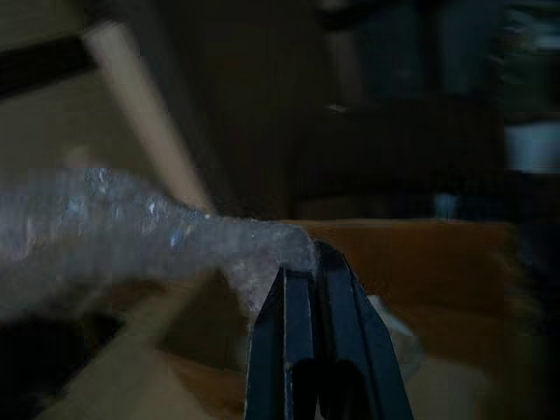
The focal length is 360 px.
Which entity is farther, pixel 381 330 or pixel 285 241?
pixel 285 241

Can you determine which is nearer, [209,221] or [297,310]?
[297,310]

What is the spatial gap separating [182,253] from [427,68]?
888mm

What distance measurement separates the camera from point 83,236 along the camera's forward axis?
0.126 m

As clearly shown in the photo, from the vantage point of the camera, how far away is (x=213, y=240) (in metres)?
0.111

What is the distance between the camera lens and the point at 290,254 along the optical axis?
0.312 ft

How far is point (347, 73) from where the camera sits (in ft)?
2.816

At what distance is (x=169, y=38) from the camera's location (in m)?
0.899

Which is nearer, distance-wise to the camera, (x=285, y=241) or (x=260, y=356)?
(x=260, y=356)

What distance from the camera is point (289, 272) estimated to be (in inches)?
3.46

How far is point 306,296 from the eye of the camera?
0.262ft

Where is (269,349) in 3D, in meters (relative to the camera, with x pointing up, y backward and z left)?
(-0.028, -0.068, 0.002)

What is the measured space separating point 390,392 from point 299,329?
2.0 cm

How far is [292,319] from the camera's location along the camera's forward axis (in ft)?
0.243

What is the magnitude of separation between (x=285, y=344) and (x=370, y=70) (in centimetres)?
88.5

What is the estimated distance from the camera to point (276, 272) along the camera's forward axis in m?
0.098

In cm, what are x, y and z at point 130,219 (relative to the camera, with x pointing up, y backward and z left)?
(-0.5, -12.5, 5.3)

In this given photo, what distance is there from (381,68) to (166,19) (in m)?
0.542

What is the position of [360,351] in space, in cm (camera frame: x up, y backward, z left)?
(-2.8, -6.6, -1.5)

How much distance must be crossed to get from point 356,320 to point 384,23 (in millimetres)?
899
